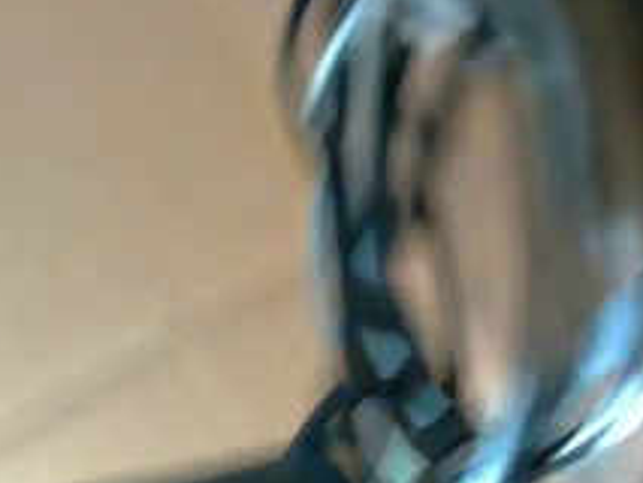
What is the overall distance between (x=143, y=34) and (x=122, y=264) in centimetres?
21.1

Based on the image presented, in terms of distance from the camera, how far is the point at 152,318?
0.97 meters

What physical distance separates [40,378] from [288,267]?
0.26 m

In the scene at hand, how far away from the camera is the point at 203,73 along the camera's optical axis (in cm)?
93.8

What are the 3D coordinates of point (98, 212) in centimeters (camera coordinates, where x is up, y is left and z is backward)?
(2.5, 20.2, -94.4)

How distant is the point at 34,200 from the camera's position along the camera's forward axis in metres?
0.94

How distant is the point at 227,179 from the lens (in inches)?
37.66

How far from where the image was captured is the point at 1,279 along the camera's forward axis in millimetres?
941

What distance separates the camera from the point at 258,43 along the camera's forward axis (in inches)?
30.77

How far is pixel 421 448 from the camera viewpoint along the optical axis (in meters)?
0.21

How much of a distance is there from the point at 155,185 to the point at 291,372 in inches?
8.94

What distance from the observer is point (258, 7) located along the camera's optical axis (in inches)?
25.74

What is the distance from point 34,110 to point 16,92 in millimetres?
21

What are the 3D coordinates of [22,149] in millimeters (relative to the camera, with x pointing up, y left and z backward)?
(81, 263, -928)

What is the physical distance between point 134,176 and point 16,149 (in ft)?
0.34

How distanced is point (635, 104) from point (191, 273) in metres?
0.80

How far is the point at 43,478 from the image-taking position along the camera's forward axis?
3.193 feet

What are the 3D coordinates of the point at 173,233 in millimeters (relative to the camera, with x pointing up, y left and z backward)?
(6, 136, -957)
